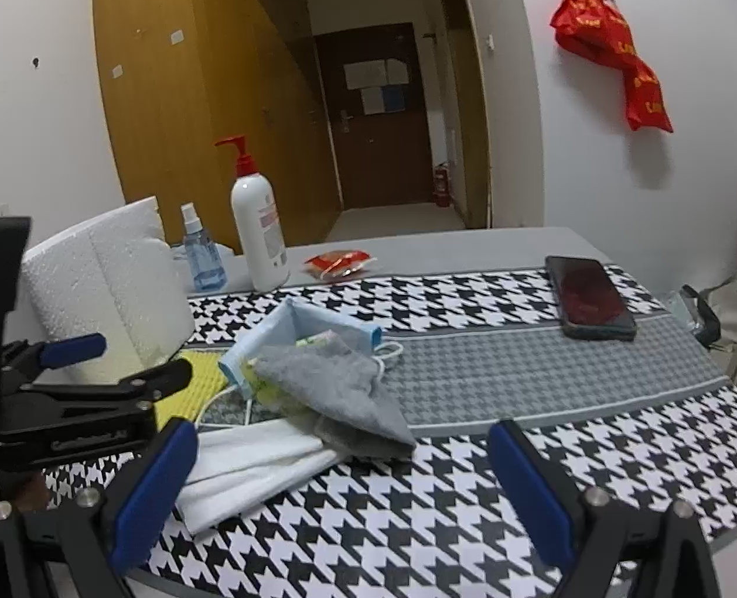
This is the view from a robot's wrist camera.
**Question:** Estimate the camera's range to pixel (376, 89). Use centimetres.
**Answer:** 331.5 centimetres.

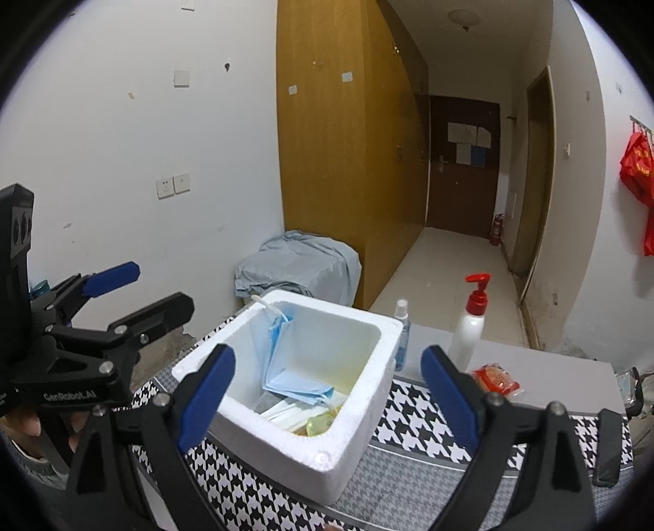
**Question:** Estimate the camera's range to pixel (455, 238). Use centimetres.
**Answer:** 317.6 centimetres.

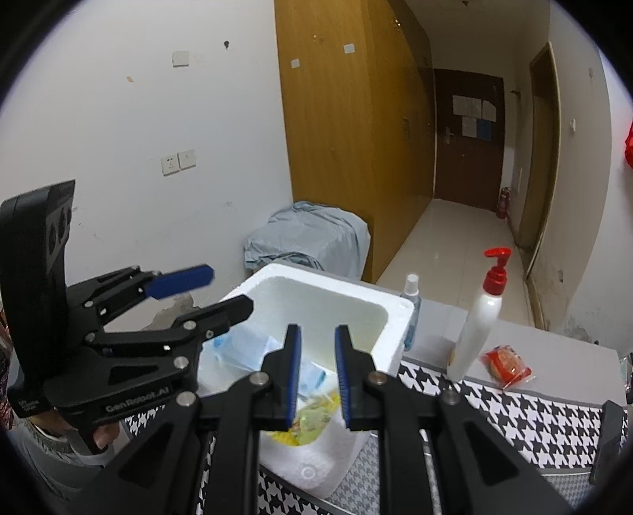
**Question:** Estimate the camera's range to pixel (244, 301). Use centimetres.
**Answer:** 14.5 centimetres.

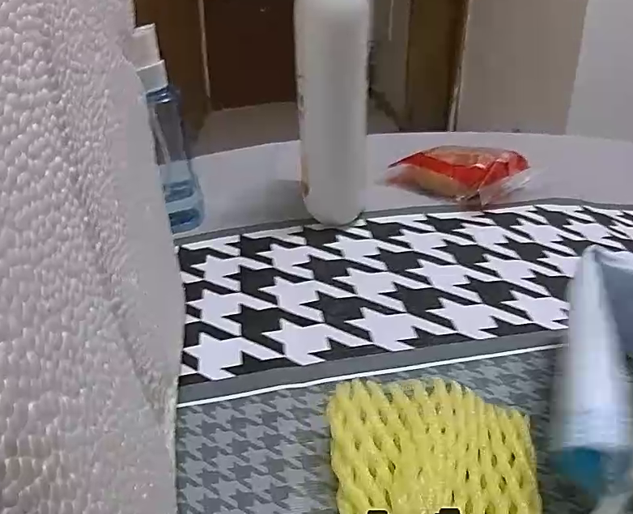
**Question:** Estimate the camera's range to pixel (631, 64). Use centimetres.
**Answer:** 109.7 centimetres.

